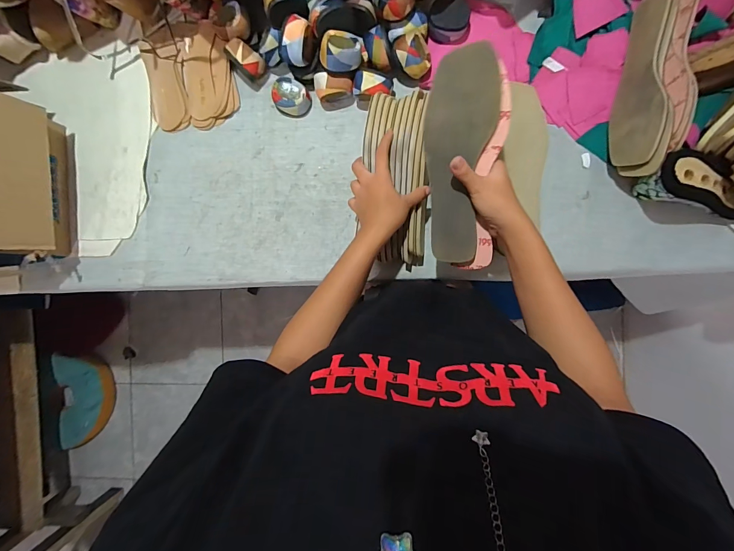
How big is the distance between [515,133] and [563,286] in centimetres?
22.4

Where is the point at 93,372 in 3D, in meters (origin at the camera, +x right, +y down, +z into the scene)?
(-1.075, 0.383, 1.357)

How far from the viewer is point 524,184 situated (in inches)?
18.75

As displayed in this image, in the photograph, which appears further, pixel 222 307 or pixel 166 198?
pixel 222 307

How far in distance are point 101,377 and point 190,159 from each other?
4.025 ft

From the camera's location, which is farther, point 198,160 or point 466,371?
point 198,160

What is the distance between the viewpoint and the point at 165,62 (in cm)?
60.1

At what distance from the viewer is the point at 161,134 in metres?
0.610

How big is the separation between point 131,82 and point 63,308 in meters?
1.050

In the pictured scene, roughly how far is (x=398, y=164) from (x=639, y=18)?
400 mm

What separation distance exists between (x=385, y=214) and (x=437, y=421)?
29.4cm

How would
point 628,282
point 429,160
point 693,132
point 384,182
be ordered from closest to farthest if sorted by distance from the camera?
1. point 429,160
2. point 384,182
3. point 693,132
4. point 628,282

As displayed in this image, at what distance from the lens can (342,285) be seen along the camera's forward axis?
42.5cm

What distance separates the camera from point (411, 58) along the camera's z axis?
0.523 m

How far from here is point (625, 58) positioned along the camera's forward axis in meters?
0.511

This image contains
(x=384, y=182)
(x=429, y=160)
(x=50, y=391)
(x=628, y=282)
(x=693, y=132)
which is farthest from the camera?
(x=50, y=391)

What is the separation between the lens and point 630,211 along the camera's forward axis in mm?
530

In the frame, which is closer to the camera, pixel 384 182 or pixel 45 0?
pixel 384 182

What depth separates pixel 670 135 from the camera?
0.449 metres

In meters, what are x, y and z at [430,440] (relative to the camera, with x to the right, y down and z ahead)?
(0.036, 0.095, 0.198)

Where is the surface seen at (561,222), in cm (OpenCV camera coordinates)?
(31.0, -8.4, 54.9)

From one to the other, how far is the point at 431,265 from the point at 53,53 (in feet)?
2.488

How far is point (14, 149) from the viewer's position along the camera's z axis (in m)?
0.523
